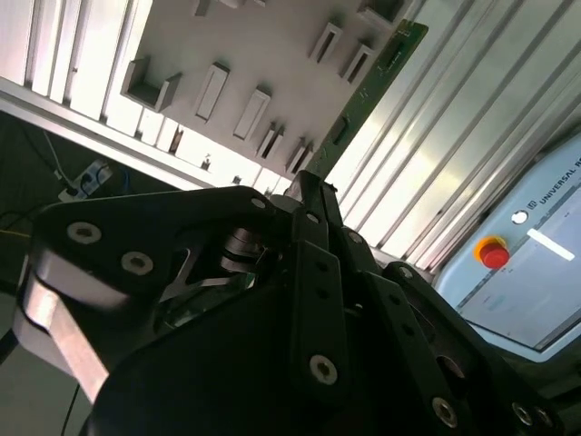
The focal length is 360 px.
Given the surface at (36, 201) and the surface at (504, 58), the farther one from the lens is the surface at (36, 201).
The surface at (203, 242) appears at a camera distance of 0.10 m.
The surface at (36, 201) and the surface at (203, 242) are 1.59 m apart.
